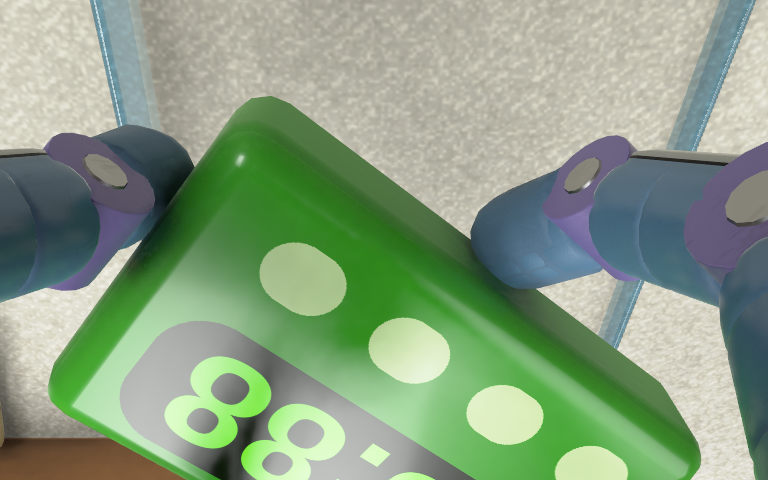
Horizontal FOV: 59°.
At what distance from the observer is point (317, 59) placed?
215 mm

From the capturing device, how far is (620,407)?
0.146 m

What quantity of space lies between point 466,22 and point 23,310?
0.209 metres

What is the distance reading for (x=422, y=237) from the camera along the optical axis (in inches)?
5.25

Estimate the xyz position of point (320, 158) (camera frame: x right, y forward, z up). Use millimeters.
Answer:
(-12, 127, 15)

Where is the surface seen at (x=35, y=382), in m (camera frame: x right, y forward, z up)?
(-0.156, 0.308, -0.064)

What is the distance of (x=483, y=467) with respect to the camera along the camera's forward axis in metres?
0.150

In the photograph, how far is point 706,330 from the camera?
30.3cm

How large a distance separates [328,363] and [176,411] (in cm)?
3.4

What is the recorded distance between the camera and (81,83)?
217mm

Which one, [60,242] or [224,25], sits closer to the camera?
[60,242]

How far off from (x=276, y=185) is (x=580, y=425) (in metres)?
0.081

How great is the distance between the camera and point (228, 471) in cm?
14.9

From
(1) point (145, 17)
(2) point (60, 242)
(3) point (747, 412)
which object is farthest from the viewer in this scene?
(1) point (145, 17)

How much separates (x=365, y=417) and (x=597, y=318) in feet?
0.589

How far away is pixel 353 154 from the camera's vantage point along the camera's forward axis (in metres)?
0.144

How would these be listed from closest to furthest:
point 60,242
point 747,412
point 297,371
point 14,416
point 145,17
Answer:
point 747,412 → point 60,242 → point 297,371 → point 145,17 → point 14,416

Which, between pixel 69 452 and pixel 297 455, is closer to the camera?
pixel 297 455

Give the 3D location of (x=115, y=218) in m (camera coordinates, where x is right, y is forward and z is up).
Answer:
(-0.044, 0.112, 0.004)

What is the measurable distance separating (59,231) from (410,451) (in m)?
0.085

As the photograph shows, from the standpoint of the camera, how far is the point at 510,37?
0.213 meters

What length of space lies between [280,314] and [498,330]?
4.3 centimetres

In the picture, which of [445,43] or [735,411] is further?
[735,411]
